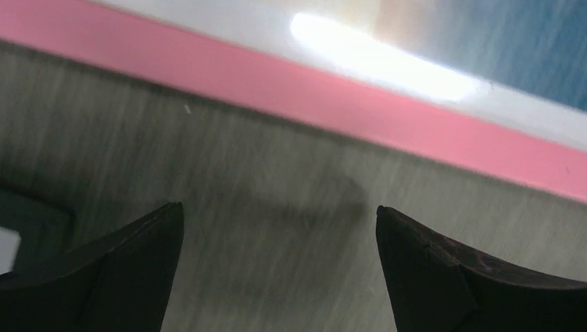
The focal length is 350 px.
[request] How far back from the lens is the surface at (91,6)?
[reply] 12.6 cm
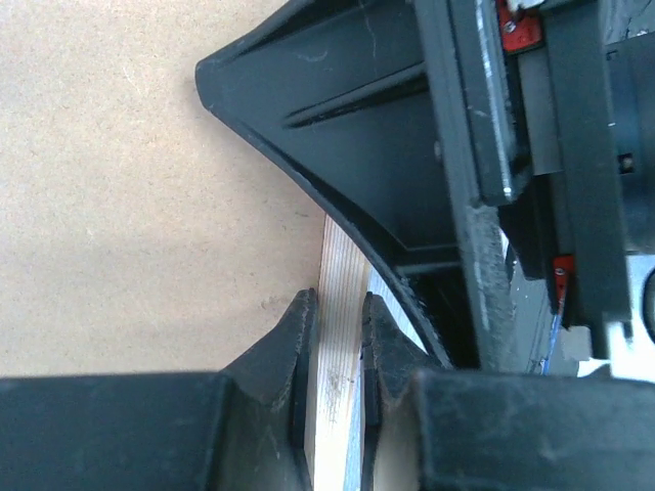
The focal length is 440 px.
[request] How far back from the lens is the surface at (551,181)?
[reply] 10.1 cm
